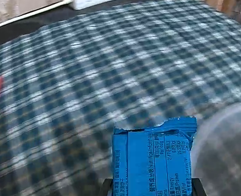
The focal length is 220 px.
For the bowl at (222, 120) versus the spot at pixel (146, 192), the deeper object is the bowl at (222, 120).
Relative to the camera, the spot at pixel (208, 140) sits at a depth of 17.5 cm.
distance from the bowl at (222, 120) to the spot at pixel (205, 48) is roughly 17.0 cm
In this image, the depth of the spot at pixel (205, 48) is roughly 31.4 cm.
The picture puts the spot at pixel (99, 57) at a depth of 30.3 cm.
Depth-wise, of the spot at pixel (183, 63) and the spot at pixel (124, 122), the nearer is the spot at pixel (124, 122).
